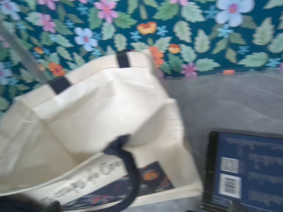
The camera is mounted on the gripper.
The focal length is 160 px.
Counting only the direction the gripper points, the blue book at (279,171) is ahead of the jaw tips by 15.6cm.
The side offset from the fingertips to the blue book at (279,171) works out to 24.0cm to the right.
